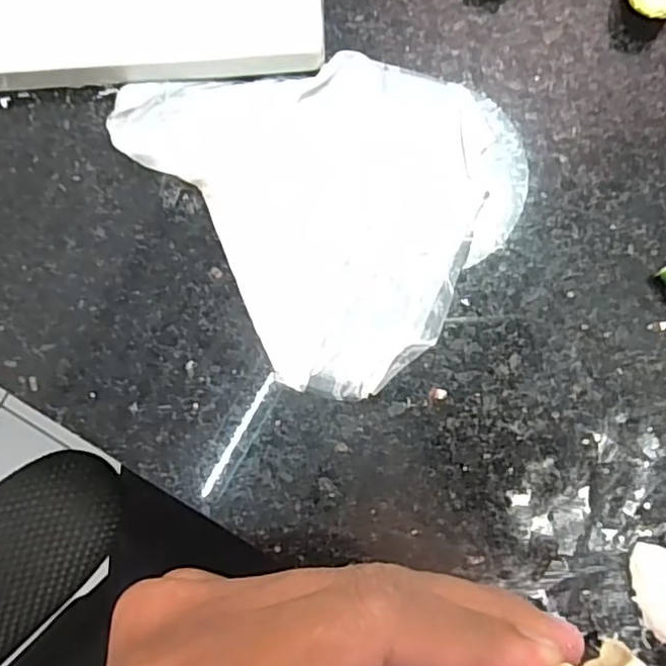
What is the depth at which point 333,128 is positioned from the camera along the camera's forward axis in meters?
0.169

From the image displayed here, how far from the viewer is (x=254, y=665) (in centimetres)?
11.5

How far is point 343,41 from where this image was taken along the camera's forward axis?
16.9cm

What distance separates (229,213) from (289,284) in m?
0.025

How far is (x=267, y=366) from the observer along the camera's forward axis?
0.167 m

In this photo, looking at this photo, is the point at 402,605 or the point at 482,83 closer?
the point at 402,605

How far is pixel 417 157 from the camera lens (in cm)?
16.8

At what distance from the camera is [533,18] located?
16.6cm

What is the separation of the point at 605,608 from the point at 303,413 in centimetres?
9.1

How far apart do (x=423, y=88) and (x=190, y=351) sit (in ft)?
0.312

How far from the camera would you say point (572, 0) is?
165mm

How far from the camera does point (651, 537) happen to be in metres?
0.156

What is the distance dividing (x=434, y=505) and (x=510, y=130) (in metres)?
0.101

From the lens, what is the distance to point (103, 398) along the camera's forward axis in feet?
0.558

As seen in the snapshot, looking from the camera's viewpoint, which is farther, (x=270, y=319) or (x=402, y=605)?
(x=270, y=319)

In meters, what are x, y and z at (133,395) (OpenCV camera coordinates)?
(-0.054, 0.017, 0.170)

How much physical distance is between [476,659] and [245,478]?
0.236ft

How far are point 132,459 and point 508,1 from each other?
0.524 ft

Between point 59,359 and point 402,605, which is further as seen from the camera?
point 59,359

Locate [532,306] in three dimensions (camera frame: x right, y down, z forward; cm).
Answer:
(5.2, -0.7, 16.2)

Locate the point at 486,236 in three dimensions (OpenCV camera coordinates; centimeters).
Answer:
(4.1, -2.6, 16.4)
